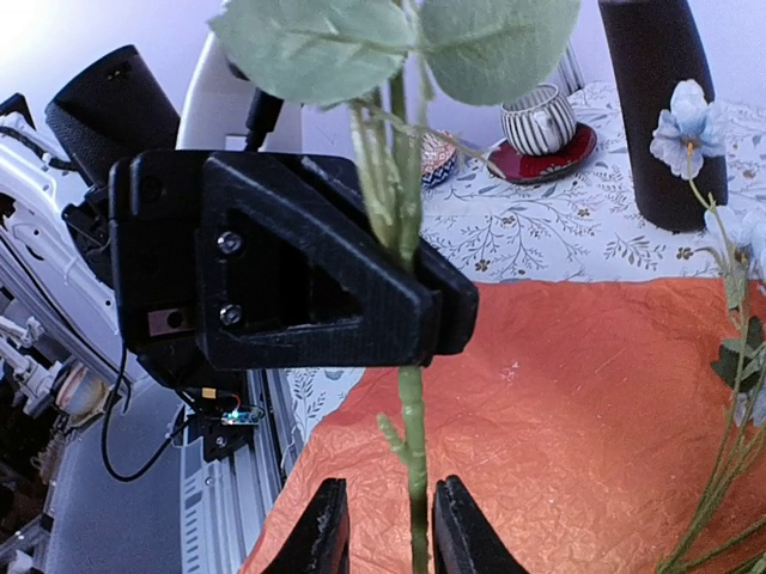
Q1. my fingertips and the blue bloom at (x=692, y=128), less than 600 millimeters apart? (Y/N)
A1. Y

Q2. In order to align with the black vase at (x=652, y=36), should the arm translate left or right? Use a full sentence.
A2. With respect to the fingers, the black vase at (x=652, y=36) is located on the right.

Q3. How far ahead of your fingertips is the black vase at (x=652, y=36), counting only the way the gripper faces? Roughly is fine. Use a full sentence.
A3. Moving straight along its axis, the tool tip reaches the level of the black vase at (x=652, y=36) after 20 centimeters.

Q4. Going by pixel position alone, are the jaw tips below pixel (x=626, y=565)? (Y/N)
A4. N.

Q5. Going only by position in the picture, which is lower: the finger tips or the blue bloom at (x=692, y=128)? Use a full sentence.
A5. The finger tips are lower in the picture.

